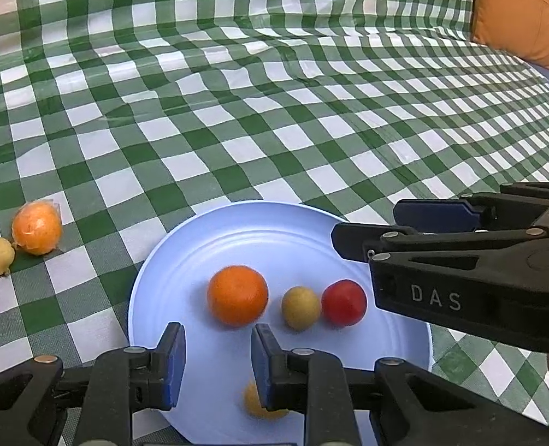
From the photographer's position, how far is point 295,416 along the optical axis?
9.07 inches

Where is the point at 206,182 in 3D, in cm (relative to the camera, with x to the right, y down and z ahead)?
(-5.8, -3.5, 34.5)

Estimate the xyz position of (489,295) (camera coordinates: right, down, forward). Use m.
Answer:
(0.062, 0.020, 0.104)

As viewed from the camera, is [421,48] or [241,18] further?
[421,48]

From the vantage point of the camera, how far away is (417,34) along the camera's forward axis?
0.73 metres

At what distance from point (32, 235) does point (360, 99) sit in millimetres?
420

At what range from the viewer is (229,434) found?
8.34 inches

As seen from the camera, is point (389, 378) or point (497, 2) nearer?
point (389, 378)

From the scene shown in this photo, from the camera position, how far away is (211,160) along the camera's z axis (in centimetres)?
36.4

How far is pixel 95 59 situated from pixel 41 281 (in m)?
0.31

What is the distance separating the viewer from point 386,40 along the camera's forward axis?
26.05 inches

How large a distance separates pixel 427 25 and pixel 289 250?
2.525ft

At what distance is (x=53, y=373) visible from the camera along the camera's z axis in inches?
3.11

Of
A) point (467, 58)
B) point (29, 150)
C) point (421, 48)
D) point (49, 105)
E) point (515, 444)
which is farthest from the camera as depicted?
point (467, 58)

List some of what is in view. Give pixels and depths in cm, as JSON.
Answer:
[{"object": "pale blue plate", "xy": [177, 263], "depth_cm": 27.3}, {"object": "yellowish fruit", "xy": [301, 307], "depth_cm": 26.2}, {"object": "checked cloth", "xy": [231, 61], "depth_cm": 48.3}, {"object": "tomato", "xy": [343, 303], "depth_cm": 26.9}]

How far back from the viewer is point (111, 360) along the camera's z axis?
0.09 m

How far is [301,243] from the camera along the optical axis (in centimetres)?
31.5

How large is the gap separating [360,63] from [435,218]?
0.46 meters
